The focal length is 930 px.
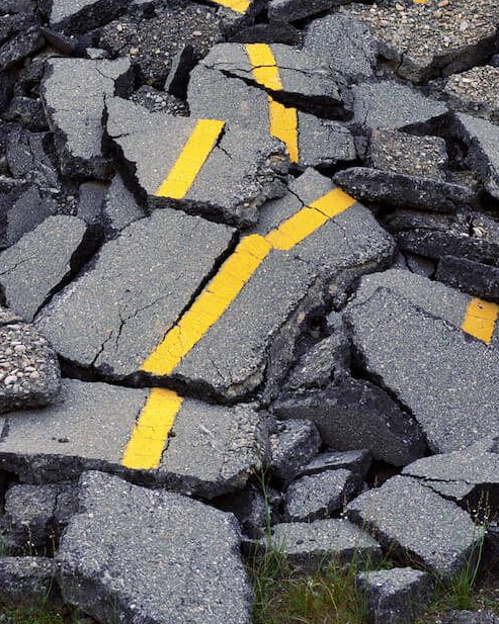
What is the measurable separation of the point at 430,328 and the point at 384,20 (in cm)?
354

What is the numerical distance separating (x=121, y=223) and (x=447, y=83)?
10.2ft

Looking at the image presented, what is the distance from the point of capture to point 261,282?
230 inches

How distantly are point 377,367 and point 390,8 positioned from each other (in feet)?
13.6

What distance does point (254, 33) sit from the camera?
302 inches

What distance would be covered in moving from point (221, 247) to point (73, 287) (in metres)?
0.98

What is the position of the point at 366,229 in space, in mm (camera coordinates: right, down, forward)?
(791, -565, 6266)

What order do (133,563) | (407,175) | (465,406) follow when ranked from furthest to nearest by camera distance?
(407,175)
(465,406)
(133,563)

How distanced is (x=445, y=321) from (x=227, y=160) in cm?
185

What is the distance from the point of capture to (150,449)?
491 cm

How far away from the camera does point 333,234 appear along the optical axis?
6.19 m

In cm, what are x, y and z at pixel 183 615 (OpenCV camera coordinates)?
(-28, 129, 404)

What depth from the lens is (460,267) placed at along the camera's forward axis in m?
6.06

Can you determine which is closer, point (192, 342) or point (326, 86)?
point (192, 342)

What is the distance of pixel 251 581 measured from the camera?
4.48 meters

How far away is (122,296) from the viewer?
574cm

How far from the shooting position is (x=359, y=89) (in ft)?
24.3

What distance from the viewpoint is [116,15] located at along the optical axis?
26.6 ft

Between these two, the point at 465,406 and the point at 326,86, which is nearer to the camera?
the point at 465,406

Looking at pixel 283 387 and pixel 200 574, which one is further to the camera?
pixel 283 387

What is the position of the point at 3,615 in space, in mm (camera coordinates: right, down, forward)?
(-1119, 1373, 4278)

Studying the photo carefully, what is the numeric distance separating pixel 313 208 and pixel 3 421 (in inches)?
101

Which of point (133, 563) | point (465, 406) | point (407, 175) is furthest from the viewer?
point (407, 175)
